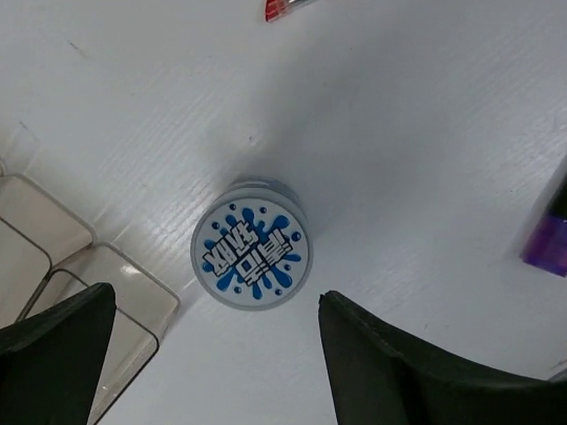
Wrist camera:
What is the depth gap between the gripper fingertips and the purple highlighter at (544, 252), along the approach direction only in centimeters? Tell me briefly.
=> Approx. 7.7 centimetres.
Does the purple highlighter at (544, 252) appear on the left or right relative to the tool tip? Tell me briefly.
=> Right, judging by the image.
